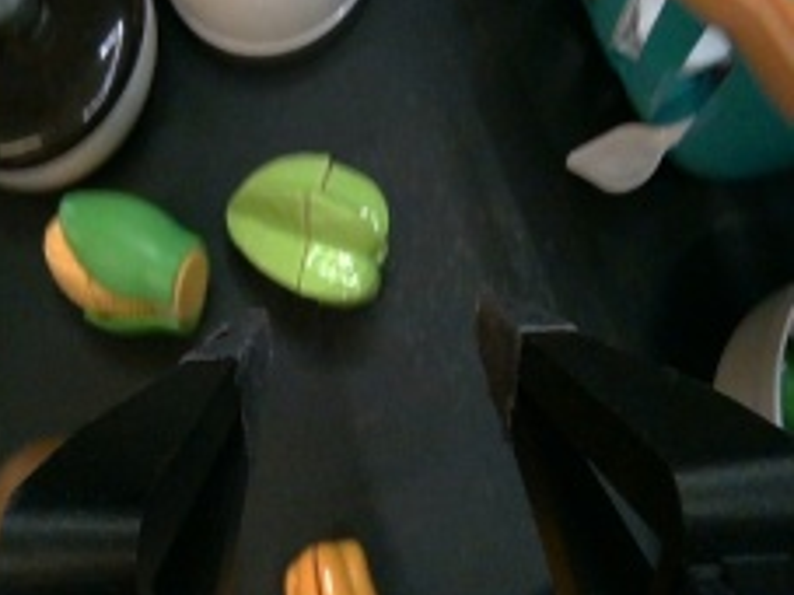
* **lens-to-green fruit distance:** 23.6 centimetres
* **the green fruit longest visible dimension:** 7.0 centimetres
